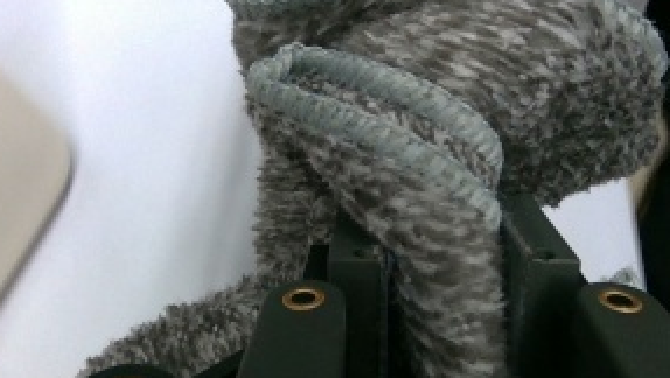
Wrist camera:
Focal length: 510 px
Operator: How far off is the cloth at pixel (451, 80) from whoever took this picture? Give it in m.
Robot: About 0.084 metres
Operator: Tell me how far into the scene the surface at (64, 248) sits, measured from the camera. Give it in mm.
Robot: About 259 millimetres
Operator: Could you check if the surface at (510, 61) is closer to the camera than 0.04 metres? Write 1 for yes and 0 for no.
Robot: 0
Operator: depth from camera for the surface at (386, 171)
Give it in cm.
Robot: About 8.0 centimetres
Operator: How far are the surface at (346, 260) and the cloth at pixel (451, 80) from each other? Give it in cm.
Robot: About 3.5 centimetres
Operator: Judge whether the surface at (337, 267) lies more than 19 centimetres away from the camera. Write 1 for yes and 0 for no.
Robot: 0
